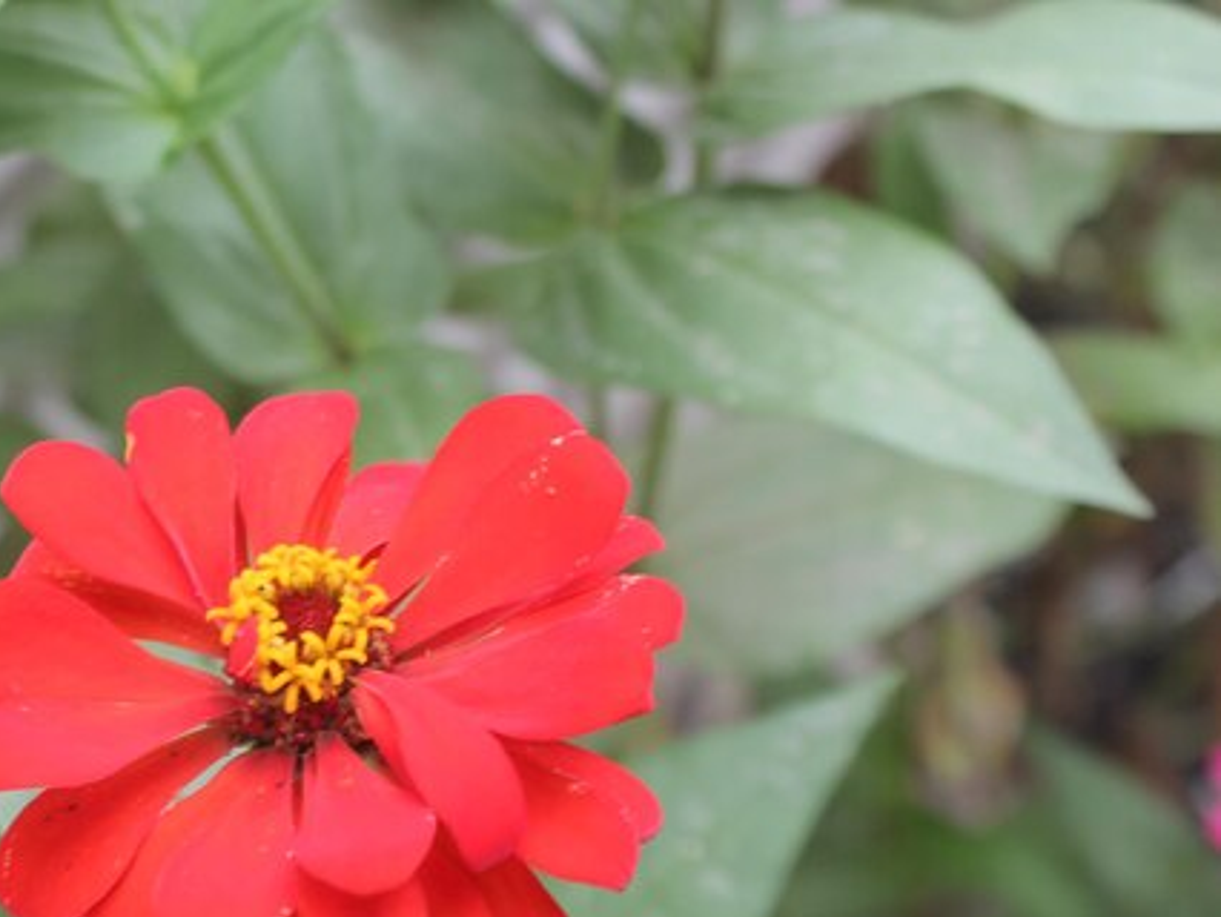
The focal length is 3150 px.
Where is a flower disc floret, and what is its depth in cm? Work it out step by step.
Pixel: (305, 620)
Edges: (207, 617), (391, 623)
Size in the image = √((391 - 207)² + (623 - 617)²) = 184 px
Actual size ≈ 1.6 cm
Distance from the camera = focal length · actual size / size in the image = 3150 · 1.6 / 184 = 27.4 cm
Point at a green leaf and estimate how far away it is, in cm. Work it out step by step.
Pixel: (818, 336)
Edges: (497, 273), (1145, 502)
Size in the image = √((1145 - 497)² + (502 - 273)²) = 687 px
Actual size ≈ 7.8 cm
Distance from the camera = focal length · actual size / size in the image = 3150 · 7.8 / 687 = 35.8 cm
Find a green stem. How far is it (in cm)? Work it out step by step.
Pixel: (276, 239)
Edges: (210, 138), (351, 359)
Size in the image = √((351 - 210)² + (359 - 138)²) = 262 px
Actual size ≈ 3.1 cm
Distance from the camera = focal length · actual size / size in the image = 3150 · 3.1 / 262 = 37.3 cm
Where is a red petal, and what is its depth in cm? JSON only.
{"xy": [44, 651], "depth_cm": 27.0}
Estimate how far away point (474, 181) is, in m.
0.40
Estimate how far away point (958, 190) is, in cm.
45.1
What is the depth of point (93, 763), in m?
0.26
